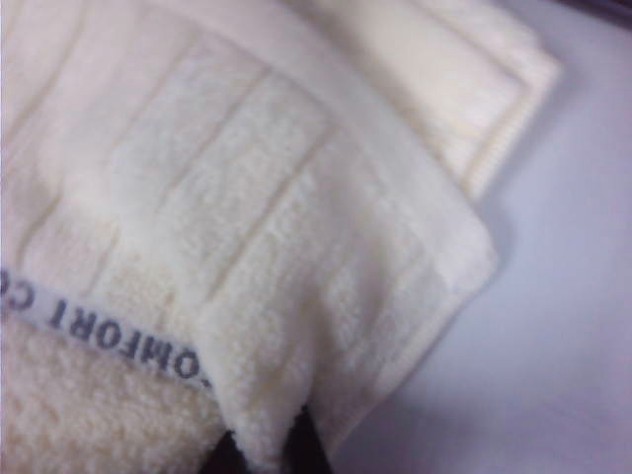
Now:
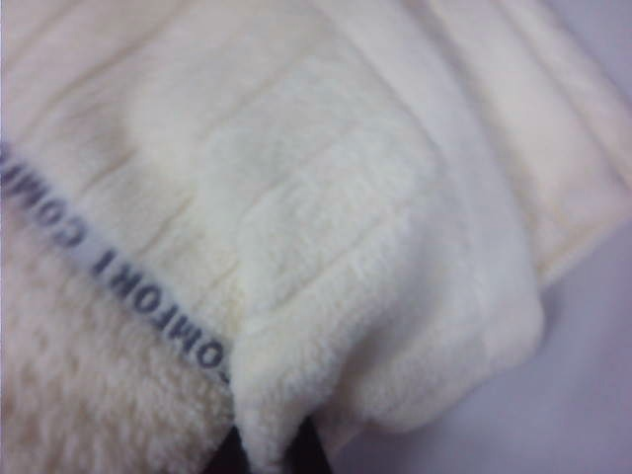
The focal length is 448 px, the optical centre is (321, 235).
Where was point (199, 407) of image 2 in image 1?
moved
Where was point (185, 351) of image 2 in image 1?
moved
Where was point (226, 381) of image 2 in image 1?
moved
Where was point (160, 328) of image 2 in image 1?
moved
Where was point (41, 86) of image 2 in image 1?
out of view
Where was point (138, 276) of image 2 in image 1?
moved
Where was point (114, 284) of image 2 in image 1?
moved
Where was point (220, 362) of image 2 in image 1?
moved
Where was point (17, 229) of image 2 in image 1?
out of view
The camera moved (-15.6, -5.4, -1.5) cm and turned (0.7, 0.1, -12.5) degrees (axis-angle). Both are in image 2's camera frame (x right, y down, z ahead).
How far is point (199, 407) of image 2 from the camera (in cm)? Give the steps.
In image 1: it moved, so can't triangulate
Estimated depth: about 9.3 cm
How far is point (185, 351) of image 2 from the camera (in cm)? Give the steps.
In image 1: it moved, so can't triangulate
Estimated depth: about 9.6 cm
